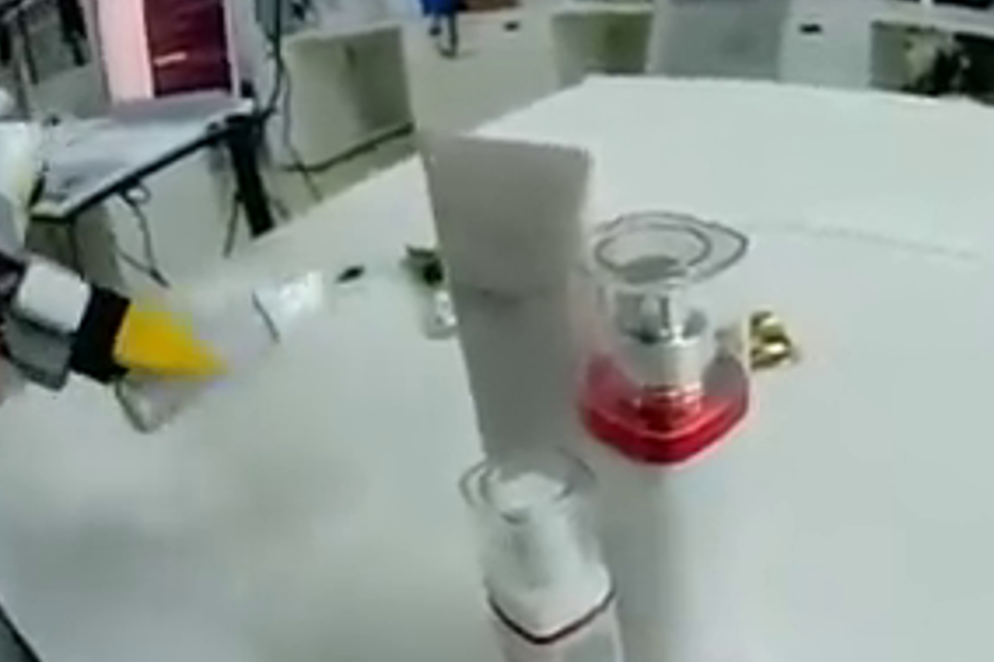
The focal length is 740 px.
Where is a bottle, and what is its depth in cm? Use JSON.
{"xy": [547, 583], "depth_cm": 17.7}
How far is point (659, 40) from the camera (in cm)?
174.1
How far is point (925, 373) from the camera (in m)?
0.402
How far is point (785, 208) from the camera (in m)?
0.634
